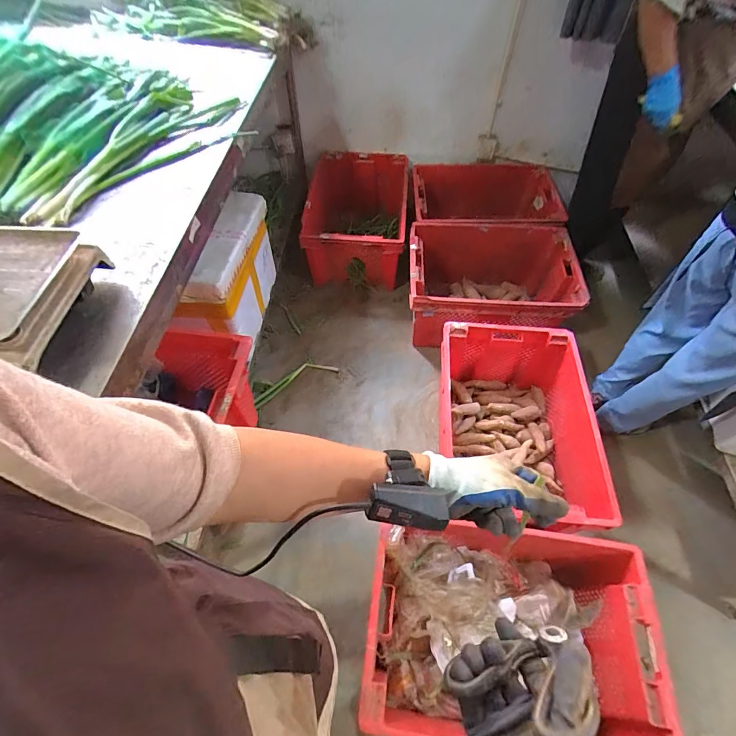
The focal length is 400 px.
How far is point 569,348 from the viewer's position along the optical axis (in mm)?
1345

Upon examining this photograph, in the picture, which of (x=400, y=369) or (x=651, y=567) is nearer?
(x=651, y=567)

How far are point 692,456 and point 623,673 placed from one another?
0.754 meters

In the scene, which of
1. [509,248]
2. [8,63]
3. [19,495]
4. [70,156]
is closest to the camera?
[19,495]

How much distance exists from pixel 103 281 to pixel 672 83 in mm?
1506

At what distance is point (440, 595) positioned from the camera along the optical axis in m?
0.958

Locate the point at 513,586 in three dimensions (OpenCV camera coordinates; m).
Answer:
(0.406, 0.610, 1.118)

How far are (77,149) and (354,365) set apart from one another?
3.564 feet

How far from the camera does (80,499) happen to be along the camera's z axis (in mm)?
194

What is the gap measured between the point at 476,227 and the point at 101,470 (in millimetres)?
1741

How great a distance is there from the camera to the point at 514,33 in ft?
4.634

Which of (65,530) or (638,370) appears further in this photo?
(638,370)

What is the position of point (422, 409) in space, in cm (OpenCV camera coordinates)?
(21.1, 16.2, 156.7)

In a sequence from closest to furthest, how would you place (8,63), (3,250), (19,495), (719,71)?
(19,495)
(3,250)
(8,63)
(719,71)

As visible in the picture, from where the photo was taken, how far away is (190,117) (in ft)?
3.752

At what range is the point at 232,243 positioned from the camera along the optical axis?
4.221 ft

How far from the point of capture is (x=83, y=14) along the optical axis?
5.636 ft

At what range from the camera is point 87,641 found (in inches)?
6.85

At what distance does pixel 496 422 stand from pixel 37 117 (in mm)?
1561

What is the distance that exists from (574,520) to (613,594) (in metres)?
0.178

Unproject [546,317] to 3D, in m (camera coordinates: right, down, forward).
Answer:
(0.666, -0.187, 1.497)

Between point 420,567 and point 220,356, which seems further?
point 220,356

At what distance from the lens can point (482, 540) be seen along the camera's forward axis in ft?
3.600
